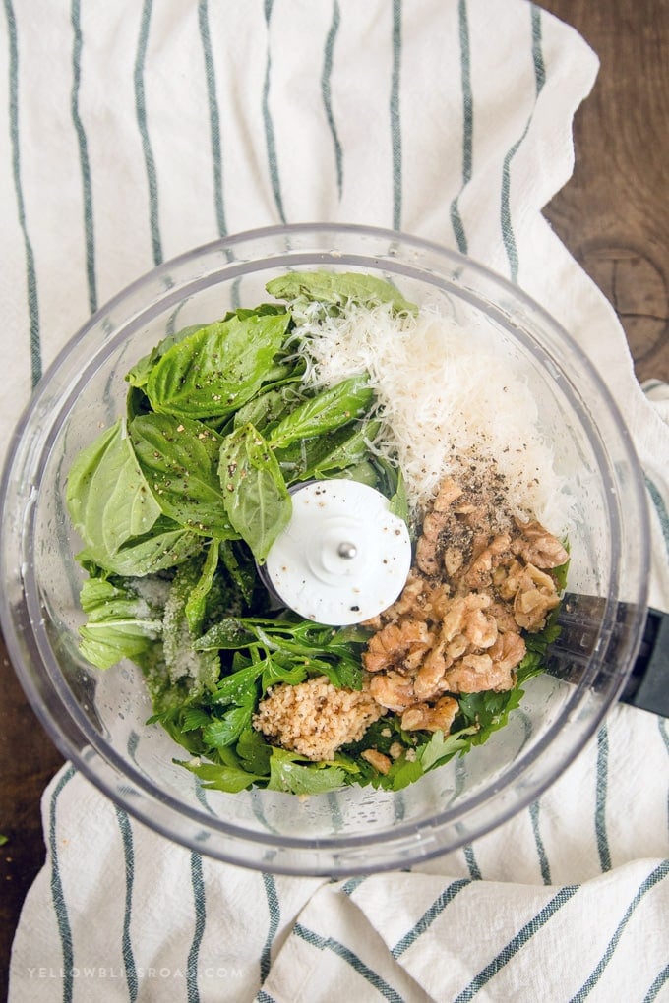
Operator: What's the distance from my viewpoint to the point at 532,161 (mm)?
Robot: 432 mm
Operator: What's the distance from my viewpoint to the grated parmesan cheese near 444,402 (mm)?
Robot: 391 mm
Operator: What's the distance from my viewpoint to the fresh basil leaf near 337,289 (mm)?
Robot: 402 mm
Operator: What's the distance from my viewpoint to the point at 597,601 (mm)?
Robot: 393 mm
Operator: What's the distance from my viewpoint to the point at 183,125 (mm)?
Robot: 444 mm
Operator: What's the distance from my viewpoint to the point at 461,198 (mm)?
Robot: 436 mm
